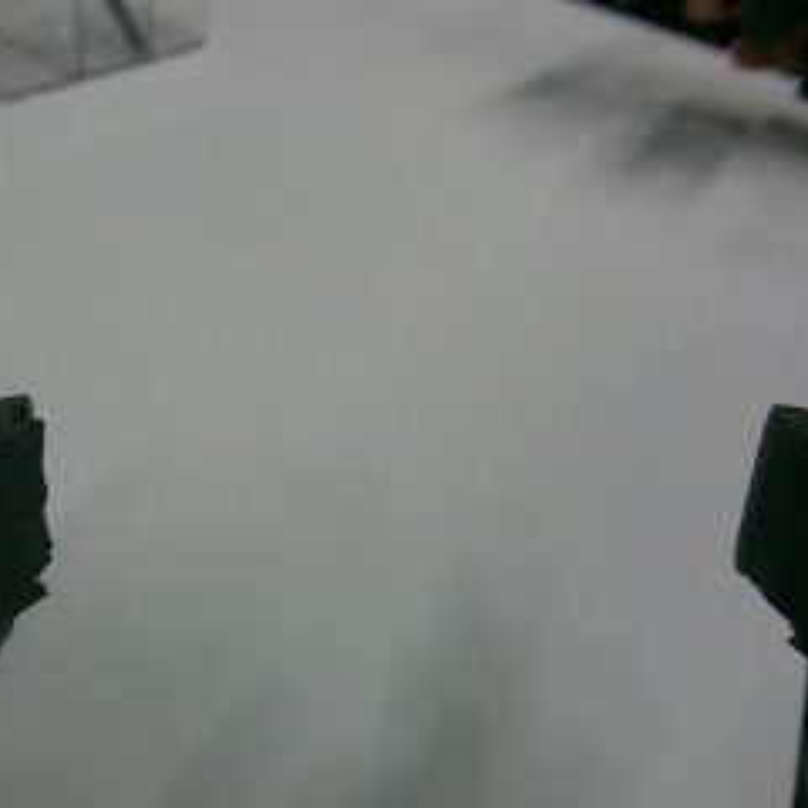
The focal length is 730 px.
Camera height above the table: 13.9 cm
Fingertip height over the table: 5.7 cm
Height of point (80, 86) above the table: 0.0 cm
